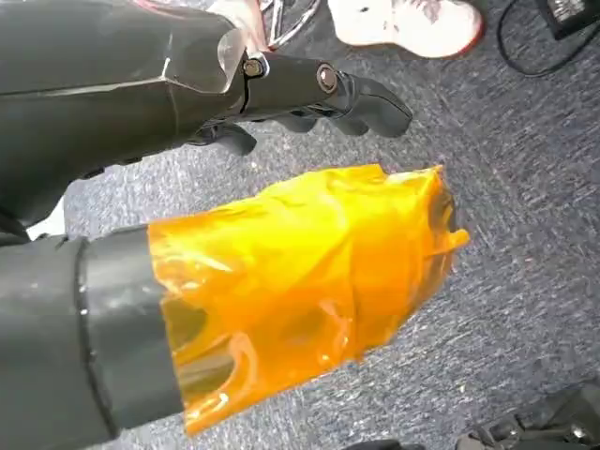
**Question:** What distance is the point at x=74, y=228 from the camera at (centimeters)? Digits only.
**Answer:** 142.0

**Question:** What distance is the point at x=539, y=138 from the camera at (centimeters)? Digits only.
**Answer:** 60.9

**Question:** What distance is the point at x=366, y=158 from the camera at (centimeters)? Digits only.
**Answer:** 78.5

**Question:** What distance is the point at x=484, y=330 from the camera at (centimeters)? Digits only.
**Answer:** 59.9

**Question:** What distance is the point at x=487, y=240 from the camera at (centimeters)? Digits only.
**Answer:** 62.3

